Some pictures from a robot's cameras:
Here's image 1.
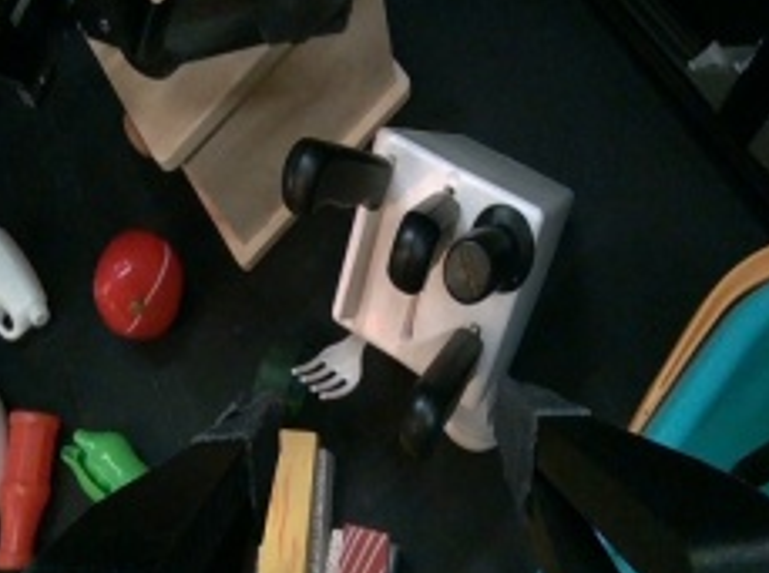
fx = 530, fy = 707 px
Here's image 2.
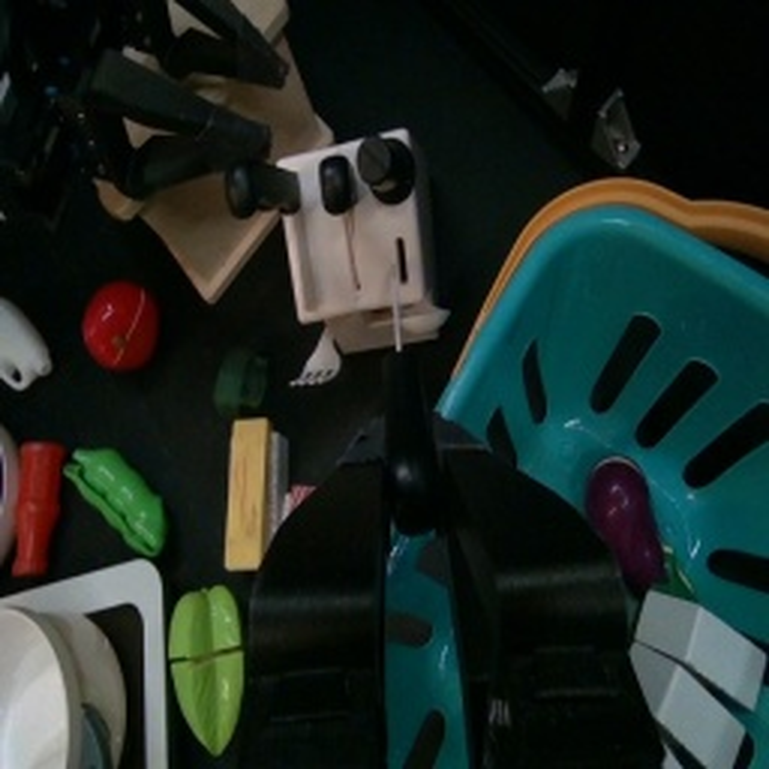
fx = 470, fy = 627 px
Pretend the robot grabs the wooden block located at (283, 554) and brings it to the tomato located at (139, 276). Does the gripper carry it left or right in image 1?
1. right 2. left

2. left

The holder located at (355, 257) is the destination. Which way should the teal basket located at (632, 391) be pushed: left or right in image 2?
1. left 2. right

1. left

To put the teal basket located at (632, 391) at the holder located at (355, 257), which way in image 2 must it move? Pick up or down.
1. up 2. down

1. up

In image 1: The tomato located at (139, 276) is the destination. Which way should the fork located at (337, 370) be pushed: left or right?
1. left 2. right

1. left

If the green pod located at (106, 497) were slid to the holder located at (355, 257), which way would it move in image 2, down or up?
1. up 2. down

1. up

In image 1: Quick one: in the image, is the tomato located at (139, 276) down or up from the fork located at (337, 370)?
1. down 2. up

2. up

